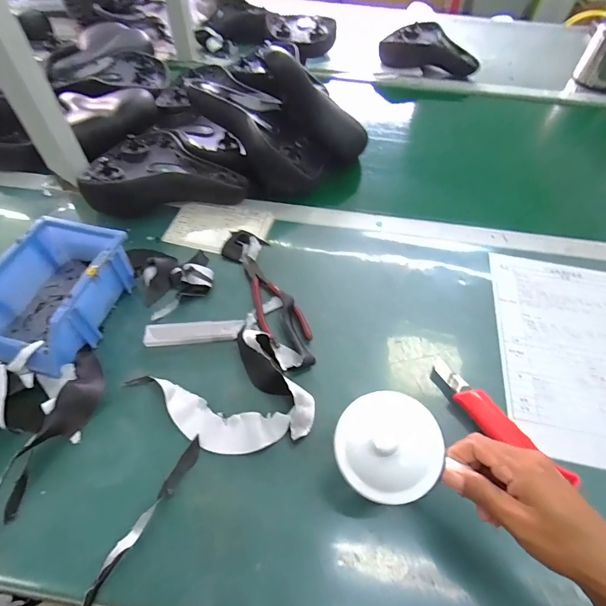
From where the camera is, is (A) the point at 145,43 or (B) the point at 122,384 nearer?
(B) the point at 122,384

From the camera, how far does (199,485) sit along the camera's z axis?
0.358 meters

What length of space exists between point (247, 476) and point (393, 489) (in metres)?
0.154

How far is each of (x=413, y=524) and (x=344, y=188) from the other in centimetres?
60.4

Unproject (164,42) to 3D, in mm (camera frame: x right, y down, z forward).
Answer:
(-402, -754, 1061)

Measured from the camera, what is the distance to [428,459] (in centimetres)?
28.4

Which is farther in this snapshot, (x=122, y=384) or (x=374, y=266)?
(x=374, y=266)

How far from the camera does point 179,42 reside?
3.049ft

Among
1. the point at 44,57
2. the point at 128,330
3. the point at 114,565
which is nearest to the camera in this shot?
the point at 114,565

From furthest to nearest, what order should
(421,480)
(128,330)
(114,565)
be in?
(128,330)
(114,565)
(421,480)

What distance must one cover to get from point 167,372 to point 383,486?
27.5 centimetres

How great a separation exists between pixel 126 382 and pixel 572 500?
0.419 metres

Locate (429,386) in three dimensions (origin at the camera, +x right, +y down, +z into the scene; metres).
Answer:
(0.151, 0.100, 0.437)

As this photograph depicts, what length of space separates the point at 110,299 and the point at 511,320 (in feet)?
1.730

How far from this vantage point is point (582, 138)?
959 millimetres

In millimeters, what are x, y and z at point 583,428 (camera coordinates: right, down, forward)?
(312, 139, 406)

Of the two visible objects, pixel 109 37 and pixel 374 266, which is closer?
pixel 374 266

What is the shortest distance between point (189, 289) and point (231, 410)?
0.586 feet

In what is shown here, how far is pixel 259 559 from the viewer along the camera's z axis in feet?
1.088

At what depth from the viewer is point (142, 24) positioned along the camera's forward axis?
105.8 cm

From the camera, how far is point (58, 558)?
1.080 ft

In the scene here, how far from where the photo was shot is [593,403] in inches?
16.88

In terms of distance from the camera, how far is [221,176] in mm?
576
